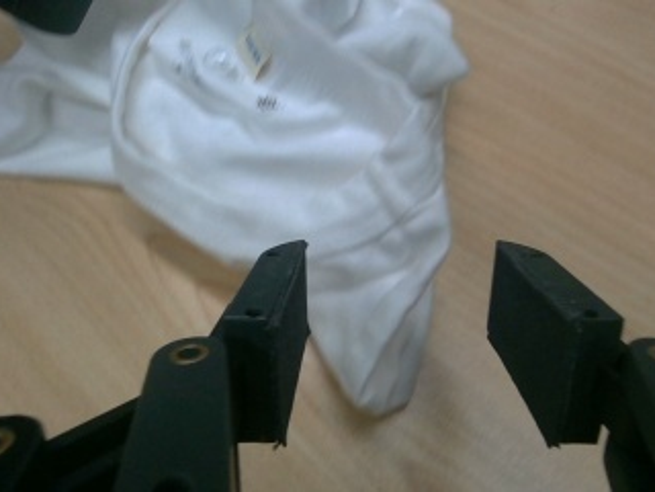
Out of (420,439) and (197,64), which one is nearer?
(420,439)

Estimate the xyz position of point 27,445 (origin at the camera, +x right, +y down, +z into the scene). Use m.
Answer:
(-0.034, 0.023, 0.053)

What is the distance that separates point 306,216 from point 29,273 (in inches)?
4.08

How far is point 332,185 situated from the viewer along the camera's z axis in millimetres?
143

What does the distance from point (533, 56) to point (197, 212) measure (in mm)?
179

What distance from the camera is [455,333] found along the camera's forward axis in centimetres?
14.4

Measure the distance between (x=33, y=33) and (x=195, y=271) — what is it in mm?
144

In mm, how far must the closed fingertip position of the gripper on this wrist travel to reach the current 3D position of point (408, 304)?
26

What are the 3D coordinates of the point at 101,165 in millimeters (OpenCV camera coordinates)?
(-90, -32, 185)

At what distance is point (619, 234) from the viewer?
159 millimetres

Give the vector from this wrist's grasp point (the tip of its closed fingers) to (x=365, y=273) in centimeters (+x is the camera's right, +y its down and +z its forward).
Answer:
(-0.7, 0.1, 1.2)

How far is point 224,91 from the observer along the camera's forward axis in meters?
0.168

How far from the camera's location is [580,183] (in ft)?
0.565

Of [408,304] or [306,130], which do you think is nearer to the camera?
[408,304]

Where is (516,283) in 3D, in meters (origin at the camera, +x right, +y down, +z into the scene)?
(0.037, 0.007, 0.085)

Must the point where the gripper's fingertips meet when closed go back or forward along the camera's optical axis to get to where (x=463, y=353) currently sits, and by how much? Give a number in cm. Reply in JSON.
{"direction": "forward", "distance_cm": 2.9}

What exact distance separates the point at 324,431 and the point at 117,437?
8.0 centimetres

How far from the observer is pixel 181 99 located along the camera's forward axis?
0.175 m

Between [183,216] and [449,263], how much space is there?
9.4 centimetres

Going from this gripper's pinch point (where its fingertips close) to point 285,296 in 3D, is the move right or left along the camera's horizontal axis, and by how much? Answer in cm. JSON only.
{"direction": "left", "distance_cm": 2.4}

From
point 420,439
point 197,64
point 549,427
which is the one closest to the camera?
point 549,427

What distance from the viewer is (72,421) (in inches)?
5.39

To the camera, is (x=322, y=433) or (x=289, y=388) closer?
(x=289, y=388)

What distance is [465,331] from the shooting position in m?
0.144

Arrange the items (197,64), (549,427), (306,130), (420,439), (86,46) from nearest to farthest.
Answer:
(549,427) < (420,439) < (306,130) < (197,64) < (86,46)

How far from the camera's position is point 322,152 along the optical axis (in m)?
0.149

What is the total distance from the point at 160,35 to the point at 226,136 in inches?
2.46
